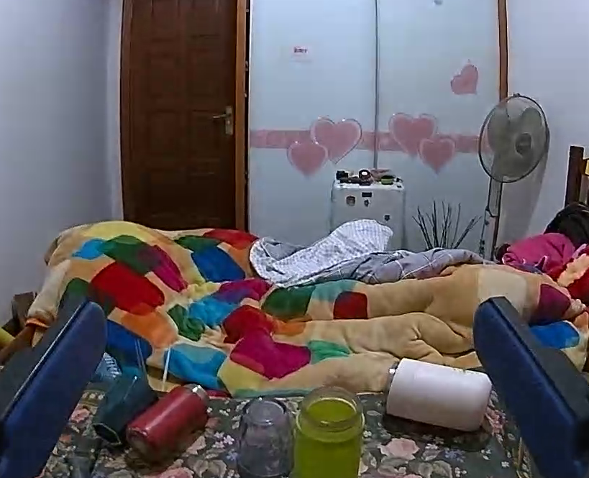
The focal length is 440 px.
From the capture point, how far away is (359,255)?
1273 mm

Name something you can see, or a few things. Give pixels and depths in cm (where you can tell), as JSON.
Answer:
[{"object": "white bottle", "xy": [439, 394], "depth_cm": 54.0}, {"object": "patchwork blanket", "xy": [290, 310], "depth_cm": 109.5}, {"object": "lime green cup", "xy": [327, 461], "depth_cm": 36.5}, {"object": "small clear glass", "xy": [265, 439]}, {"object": "dark teal cup", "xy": [119, 410], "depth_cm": 52.2}, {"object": "red bottle", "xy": [167, 421], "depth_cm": 52.1}]

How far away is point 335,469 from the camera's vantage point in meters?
0.370

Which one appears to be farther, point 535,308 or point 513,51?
point 513,51

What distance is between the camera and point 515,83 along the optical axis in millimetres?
2229

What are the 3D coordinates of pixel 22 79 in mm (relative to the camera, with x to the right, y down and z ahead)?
(-1311, -720, 1731)

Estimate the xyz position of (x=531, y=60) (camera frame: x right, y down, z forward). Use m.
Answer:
(1.298, -0.921, 2.006)

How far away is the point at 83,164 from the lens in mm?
2554

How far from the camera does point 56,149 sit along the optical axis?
2.169 metres

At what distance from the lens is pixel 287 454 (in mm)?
501

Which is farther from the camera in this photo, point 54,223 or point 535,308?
point 54,223

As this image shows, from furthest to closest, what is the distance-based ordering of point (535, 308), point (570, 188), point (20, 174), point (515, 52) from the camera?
point (515, 52) → point (20, 174) → point (570, 188) → point (535, 308)

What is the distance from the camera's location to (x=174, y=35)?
2770 millimetres

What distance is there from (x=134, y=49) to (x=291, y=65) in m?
1.287

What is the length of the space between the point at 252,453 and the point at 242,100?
2088 mm

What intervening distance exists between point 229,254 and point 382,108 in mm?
1448

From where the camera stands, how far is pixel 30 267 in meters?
1.930

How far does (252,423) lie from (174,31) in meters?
2.917
